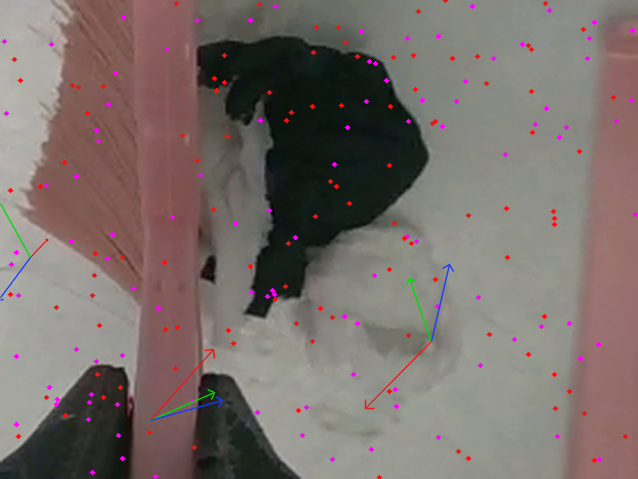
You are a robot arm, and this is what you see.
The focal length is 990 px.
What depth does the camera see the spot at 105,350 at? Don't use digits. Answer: Twenty-six centimetres
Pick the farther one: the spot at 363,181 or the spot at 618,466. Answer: The spot at 618,466
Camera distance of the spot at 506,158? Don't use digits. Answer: Twenty-six centimetres
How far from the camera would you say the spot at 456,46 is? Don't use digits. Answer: Twenty-six centimetres
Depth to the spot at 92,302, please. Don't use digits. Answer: Twenty-six centimetres
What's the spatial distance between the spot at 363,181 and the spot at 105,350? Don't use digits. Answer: Eight centimetres
